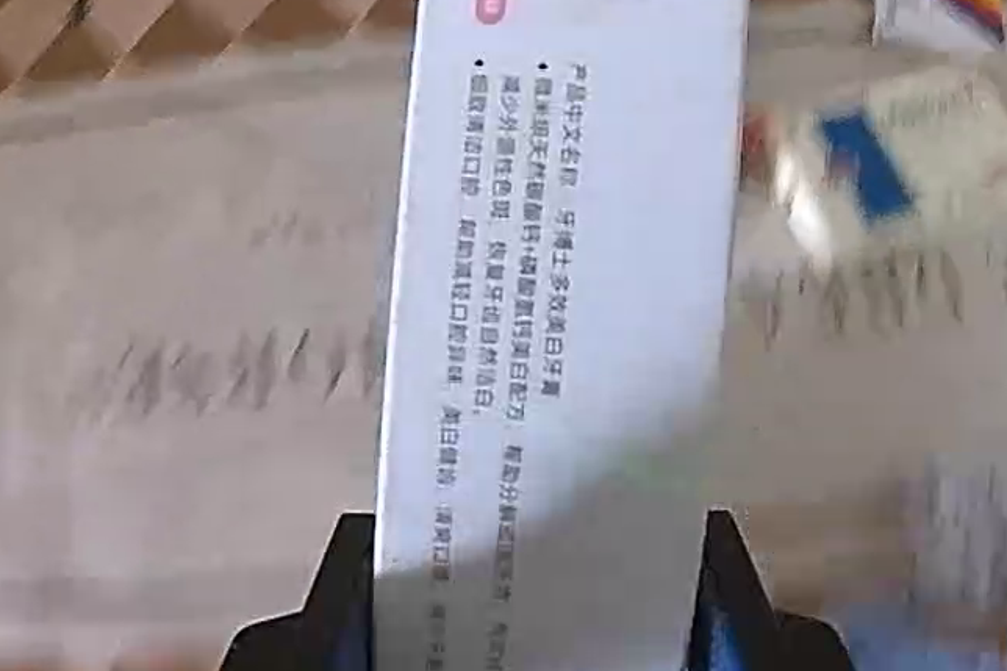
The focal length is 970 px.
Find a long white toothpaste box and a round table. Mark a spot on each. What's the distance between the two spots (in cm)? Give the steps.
Long white toothpaste box: pixel (565, 354), depth ~ 11.3 cm
Round table: pixel (150, 322), depth ~ 38.8 cm
Difference in the image plane ~ 16.7 cm
Depth difference = 38.8 - 11.3 = 27.5 cm
Straight-line distance = sqrt(difference in the image plane**2 + depth difference**2) = sqrt(16.7**2 + 27.5**2) = 32.2 cm
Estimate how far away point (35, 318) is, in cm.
38.8
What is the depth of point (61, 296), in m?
0.393
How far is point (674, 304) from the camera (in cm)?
11.2
